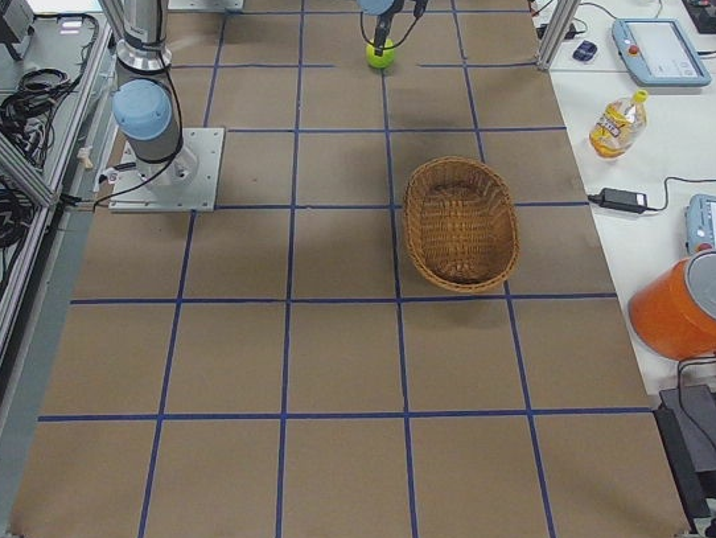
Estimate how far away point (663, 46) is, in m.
1.527
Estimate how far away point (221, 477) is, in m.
0.892
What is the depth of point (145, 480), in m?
0.893
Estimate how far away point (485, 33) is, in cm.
149.2
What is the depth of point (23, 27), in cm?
229.1
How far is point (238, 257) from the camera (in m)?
1.118
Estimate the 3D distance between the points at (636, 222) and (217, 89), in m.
1.171
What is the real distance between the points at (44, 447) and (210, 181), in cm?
64.6
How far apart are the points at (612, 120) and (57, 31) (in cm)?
255.5
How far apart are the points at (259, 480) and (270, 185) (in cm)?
65.3
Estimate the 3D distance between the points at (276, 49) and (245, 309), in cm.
81.2
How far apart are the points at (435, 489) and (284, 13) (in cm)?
136.0
